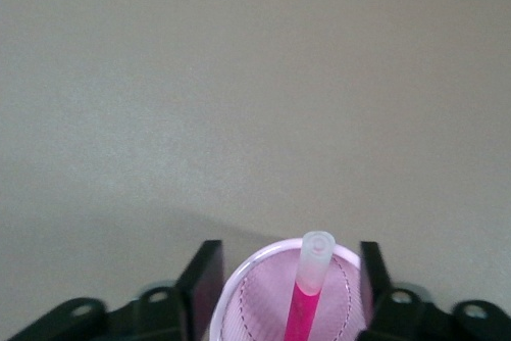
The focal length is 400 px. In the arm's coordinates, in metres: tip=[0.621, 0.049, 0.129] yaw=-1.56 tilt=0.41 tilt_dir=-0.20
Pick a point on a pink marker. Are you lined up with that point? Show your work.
Pink marker: pixel (317, 246)
Spot straight below the gripper: (286, 268)
Gap right in the image: about 0.013 m
Gap up in the image: about 0.012 m
Image right, in the arm's axes = (cos(yaw), sin(yaw)) = (cos(-1.56), sin(-1.56)) = (0.011, -1.000)
Image up, in the arm's axes = (-sin(yaw), cos(yaw)) = (1.000, 0.011)
Move = gap right * image right + gap up * image up = 0.013 * (0.011, -1.000) + 0.012 * (1.000, 0.011) = (0.012, -0.013) m
New position = tip + move = (0.621, 0.049) + (0.012, -0.013) = (0.633, 0.036) m
Length of the move = sqrt(0.012^2 + (-0.013)^2) = 0.018 m
Lined up (within 0.02 m)? 0.018 < 0.02, so yes
